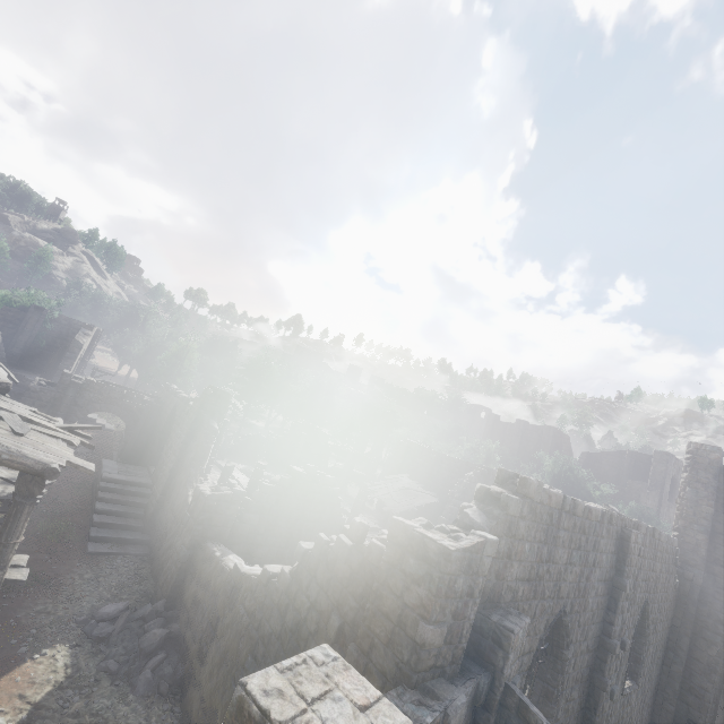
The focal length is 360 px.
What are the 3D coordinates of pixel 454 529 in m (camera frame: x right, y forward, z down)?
(1.71, 6.73, 3.12)

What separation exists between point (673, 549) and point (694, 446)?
590cm

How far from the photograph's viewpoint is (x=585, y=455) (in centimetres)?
4938

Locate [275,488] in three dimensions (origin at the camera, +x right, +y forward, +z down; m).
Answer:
(-3.54, 14.80, 5.16)

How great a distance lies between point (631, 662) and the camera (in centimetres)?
1451

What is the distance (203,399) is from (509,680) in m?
15.8

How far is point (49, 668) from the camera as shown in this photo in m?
9.48

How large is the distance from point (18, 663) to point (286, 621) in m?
7.41

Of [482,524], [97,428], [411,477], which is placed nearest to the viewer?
[482,524]

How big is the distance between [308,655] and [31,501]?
830cm

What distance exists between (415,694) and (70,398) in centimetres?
2416

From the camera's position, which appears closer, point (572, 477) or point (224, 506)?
point (224, 506)

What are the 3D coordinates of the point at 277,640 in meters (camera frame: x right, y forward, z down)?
(-1.92, 8.23, 6.34)

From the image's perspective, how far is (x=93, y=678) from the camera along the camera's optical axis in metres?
9.67

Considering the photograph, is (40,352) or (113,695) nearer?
(113,695)

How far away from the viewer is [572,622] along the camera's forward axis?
978 cm

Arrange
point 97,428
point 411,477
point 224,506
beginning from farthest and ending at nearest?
1. point 411,477
2. point 224,506
3. point 97,428

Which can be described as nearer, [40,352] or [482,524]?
[482,524]

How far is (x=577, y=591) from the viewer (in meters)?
9.74

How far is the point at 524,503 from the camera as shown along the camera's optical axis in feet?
24.9

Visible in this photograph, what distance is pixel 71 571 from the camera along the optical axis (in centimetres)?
1320

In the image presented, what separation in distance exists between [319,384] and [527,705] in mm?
55758

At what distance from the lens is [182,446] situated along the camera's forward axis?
57.0 ft
